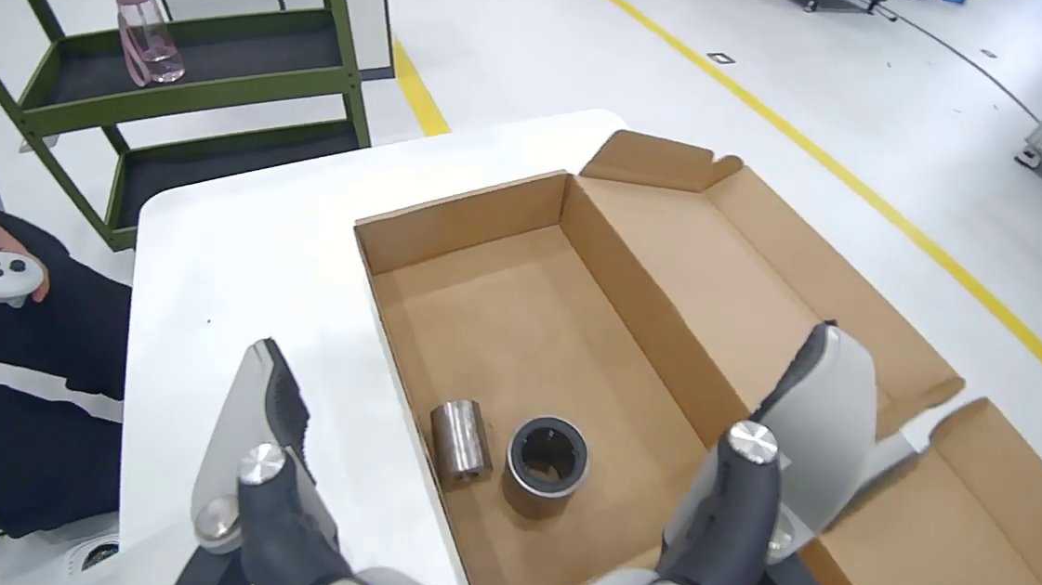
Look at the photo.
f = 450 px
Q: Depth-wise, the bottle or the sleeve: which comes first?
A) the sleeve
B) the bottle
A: A
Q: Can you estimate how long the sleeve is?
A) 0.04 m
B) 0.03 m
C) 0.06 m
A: C
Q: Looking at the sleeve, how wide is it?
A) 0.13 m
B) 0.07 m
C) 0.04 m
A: C
